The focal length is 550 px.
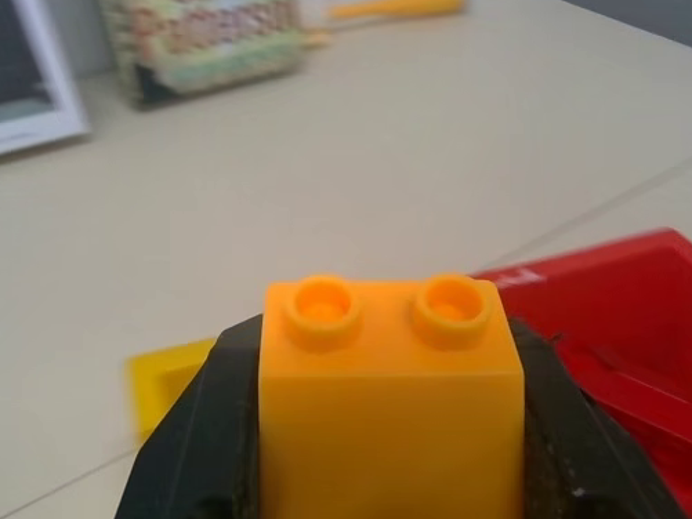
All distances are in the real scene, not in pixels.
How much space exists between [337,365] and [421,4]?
675 mm

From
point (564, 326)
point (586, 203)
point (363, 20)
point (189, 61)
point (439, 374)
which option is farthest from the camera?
point (363, 20)

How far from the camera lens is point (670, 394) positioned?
0.793 ft

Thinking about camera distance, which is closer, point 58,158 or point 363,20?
point 58,158

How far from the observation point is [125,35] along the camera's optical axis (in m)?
0.44

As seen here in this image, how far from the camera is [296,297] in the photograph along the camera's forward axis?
0.07 meters

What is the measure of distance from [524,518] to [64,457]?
9.26 inches

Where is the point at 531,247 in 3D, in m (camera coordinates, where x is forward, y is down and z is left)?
(0.359, -0.007, -0.120)

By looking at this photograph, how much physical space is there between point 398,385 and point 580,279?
18.4cm

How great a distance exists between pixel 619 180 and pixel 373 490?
16.42 inches

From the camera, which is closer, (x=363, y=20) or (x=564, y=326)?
(x=564, y=326)

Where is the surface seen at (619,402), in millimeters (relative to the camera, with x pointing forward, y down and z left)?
(236, 62, -117)

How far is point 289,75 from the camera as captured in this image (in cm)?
54.0

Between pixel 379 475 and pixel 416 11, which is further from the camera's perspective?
pixel 416 11

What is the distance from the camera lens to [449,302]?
7.4 cm

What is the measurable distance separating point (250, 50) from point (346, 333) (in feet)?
1.60

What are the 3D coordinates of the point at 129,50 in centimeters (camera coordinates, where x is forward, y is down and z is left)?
(44.7, -17.4, 18.0)

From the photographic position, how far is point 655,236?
0.24m

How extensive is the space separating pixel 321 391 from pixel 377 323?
0.041 feet

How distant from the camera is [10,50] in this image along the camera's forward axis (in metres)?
0.40

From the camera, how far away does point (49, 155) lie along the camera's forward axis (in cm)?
42.6

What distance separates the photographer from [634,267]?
235 millimetres

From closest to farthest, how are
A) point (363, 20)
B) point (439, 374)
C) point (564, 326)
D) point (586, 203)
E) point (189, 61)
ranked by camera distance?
point (439, 374) < point (564, 326) < point (586, 203) < point (189, 61) < point (363, 20)
